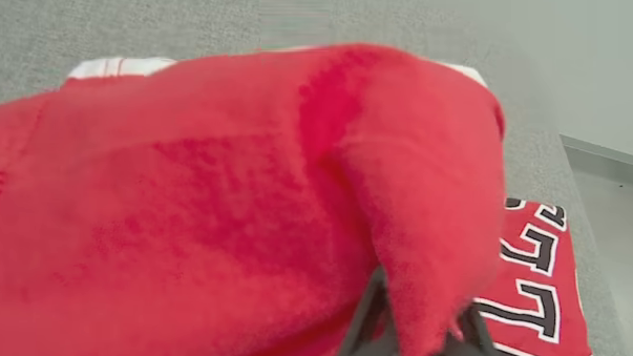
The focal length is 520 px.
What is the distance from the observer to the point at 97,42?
10.76 inches

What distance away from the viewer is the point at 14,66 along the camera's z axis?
252 mm

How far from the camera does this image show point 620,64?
744 millimetres

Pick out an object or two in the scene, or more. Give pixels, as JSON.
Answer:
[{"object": "red garment", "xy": [143, 276]}]

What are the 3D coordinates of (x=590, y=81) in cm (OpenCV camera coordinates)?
(42.8, -15.3, 77.1)

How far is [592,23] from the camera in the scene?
2.284 ft

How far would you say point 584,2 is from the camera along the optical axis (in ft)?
2.21

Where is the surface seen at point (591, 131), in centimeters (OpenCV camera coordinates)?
(48.0, -8.3, 85.4)

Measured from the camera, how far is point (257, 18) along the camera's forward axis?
0.32 m

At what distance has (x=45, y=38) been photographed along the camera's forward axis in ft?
0.88

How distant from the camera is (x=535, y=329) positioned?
0.21 m
